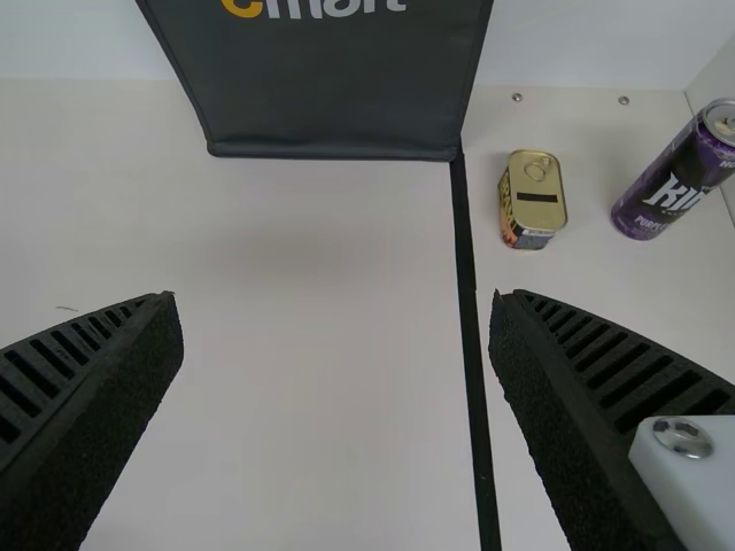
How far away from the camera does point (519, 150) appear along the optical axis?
49.4cm

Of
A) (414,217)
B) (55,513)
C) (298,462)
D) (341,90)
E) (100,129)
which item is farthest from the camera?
(100,129)

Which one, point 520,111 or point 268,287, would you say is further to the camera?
point 520,111

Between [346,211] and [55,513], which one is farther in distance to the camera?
[346,211]

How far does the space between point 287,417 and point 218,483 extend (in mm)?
80

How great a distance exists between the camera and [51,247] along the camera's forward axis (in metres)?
0.488

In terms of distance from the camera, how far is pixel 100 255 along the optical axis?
0.485 meters

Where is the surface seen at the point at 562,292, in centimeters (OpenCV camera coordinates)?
(20.5, 1.8, 47.6)

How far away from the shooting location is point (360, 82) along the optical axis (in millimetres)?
447

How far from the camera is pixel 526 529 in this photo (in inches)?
15.04

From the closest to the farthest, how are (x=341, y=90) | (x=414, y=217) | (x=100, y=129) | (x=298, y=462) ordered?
(x=298, y=462), (x=341, y=90), (x=414, y=217), (x=100, y=129)

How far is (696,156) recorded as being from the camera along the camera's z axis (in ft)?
1.272

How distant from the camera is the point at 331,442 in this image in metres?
0.409

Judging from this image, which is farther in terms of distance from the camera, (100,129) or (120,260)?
(100,129)

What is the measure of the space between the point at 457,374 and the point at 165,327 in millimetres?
368

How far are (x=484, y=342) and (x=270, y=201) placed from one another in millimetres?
282

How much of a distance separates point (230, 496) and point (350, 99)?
0.396 metres

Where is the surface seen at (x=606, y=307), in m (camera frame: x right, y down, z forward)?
(0.250, 0.034, 0.470)

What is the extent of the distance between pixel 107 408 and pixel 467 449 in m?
0.381

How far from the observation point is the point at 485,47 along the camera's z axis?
55.7 cm

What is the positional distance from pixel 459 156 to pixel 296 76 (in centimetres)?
21.8

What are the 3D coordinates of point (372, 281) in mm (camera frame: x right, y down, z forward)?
(4, 7, 476)

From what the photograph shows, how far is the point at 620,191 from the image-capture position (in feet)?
1.747
